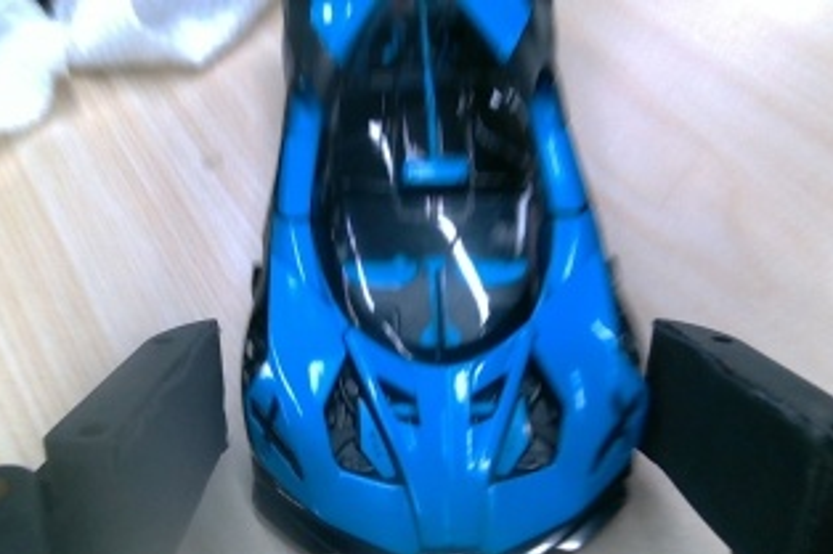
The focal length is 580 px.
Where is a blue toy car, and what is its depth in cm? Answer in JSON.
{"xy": [441, 385], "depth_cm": 9.6}
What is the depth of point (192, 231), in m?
0.14
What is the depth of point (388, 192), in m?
0.11
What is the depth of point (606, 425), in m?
0.09
